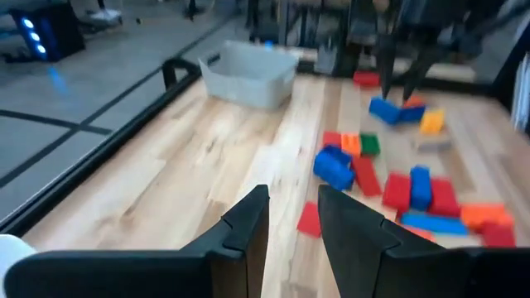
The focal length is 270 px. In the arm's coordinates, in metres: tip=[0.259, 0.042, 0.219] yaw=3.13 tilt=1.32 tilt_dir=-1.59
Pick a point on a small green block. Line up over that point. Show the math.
Small green block: pixel (370, 149)
Spot straight below the gripper: below the image
Offset right in the image ≈ 0.167 m
Offset up in the image ≈ 0.299 m
Image right, in the arm's axes = (cos(yaw), sin(yaw)) = (cos(3.13), sin(3.13)) = (-1.000, 0.012)
Image up, in the arm's axes = (-sin(yaw), cos(yaw)) = (-0.012, -1.000)
Move = offset right × image right + offset up × image up = 0.167 × (-1.000, 0.012) + 0.299 × (-0.012, -1.000) = (-0.171, -0.297) m
New position = tip + move = (0.259, 0.042) + (-0.171, -0.297) = (0.088, -0.255) m
Distance to move = √((-0.171)² + (-0.297)²) = 0.343 m
Lined up before the move (within 0.02 m)? 0.343 ≥ 0.02, so no
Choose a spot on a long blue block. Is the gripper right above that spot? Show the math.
Long blue block: pixel (435, 223)
Spot straight below the gripper: below the image
Offset right in the image ≈ 0.207 m
Offset up in the image ≈ 0.149 m
Image right, in the arm's axes = (cos(yaw), sin(yaw)) = (cos(3.13), sin(3.13)) = (-1.000, 0.012)
Image up, in the arm's axes = (-sin(yaw), cos(yaw)) = (-0.012, -1.000)
Move = offset right × image right + offset up × image up = 0.207 × (-1.000, 0.012) + 0.149 × (-0.012, -1.000) = (-0.209, -0.147) m
New position = tip + move = (0.259, 0.042) + (-0.209, -0.147) = (0.050, -0.105) m
Distance to move = √((-0.209)² + (-0.147)²) = 0.256 m
Lined up (within 0.02 m)? 0.256 ≥ 0.02, so no
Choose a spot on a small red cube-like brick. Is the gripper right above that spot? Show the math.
Small red cube-like brick: pixel (444, 207)
Spot straight below the gripper: below the image
Offset right in the image ≈ 0.222 m
Offset up in the image ≈ 0.165 m
Image right, in the arm's axes = (cos(yaw), sin(yaw)) = (cos(3.13), sin(3.13)) = (-1.000, 0.012)
Image up, in the arm's axes = (-sin(yaw), cos(yaw)) = (-0.012, -1.000)
Move = offset right × image right + offset up × image up = 0.222 × (-1.000, 0.012) + 0.165 × (-0.012, -1.000) = (-0.224, -0.162) m
New position = tip + move = (0.259, 0.042) + (-0.224, -0.162) = (0.035, -0.120) m
Distance to move = √((-0.224)² + (-0.162)²) = 0.276 m
Lined up (within 0.02 m)? 0.276 ≥ 0.02, so no
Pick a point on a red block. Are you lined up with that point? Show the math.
Red block: pixel (396, 194)
Spot straight below the gripper: below the image
Offset right in the image ≈ 0.165 m
Offset up in the image ≈ 0.185 m
Image right, in the arm's axes = (cos(yaw), sin(yaw)) = (cos(3.13), sin(3.13)) = (-1.000, 0.012)
Image up, in the arm's axes = (-sin(yaw), cos(yaw)) = (-0.012, -1.000)
Move = offset right × image right + offset up × image up = 0.165 × (-1.000, 0.012) + 0.185 × (-0.012, -1.000) = (-0.167, -0.183) m
New position = tip + move = (0.259, 0.042) + (-0.167, -0.183) = (0.092, -0.141) m
Distance to move = √((-0.167)² + (-0.183)²) = 0.248 m
Lined up (within 0.02 m)? 0.248 ≥ 0.02, so no
